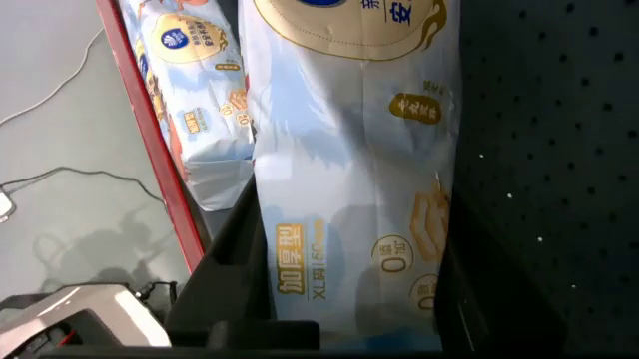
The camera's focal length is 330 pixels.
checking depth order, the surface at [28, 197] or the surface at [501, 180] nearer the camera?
the surface at [501, 180]
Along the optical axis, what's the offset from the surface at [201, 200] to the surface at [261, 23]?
approximately -20.8 centimetres
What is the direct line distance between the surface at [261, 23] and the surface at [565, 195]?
approximately 32.1 centimetres
